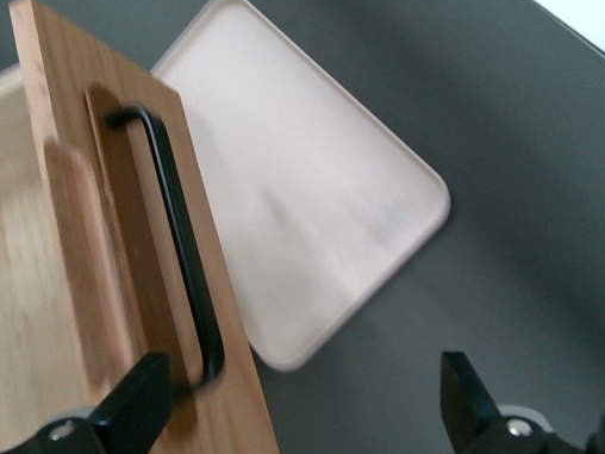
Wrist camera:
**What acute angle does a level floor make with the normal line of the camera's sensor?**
70°

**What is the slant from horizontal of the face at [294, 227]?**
0°

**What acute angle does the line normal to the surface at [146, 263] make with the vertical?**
85°

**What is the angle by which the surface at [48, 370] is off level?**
2°

